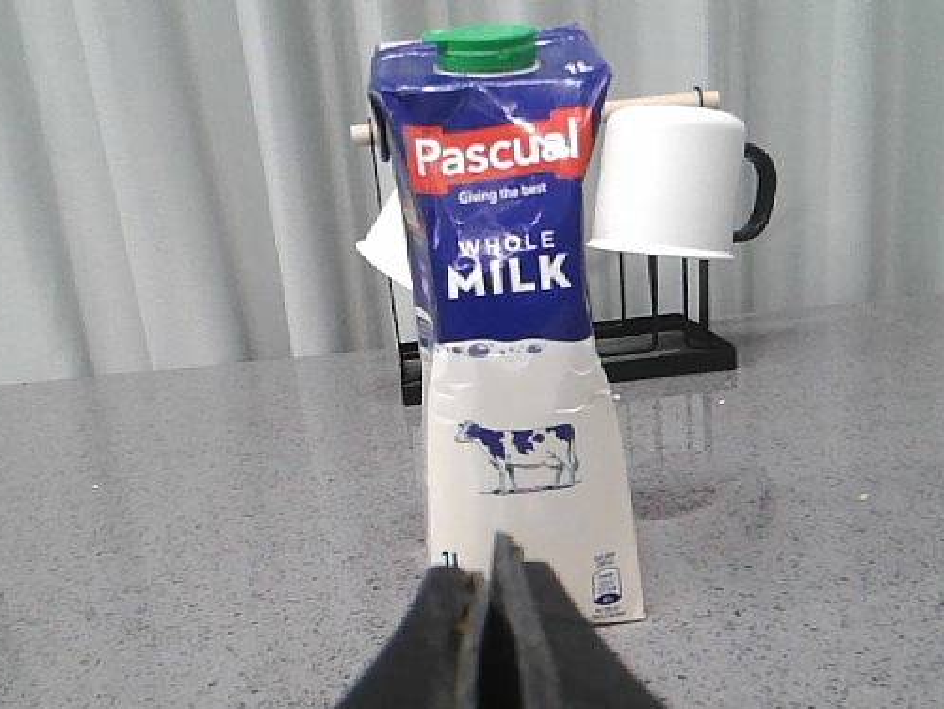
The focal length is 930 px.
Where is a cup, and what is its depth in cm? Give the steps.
Location: (669, 159)
Opposite edges: (679, 255), (692, 108)
Size in the image = √((692 − 679)² + (255 − 108)²) = 148 px
Real size ≈ 8.3 cm
Distance from the camera = focal length × real size / size in the image = 930 × 8.3 / 148 = 52.2 cm
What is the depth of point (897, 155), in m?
0.751
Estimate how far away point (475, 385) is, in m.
0.286
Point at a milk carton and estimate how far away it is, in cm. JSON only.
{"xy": [487, 108], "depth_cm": 26.8}
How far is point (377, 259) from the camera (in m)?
0.554
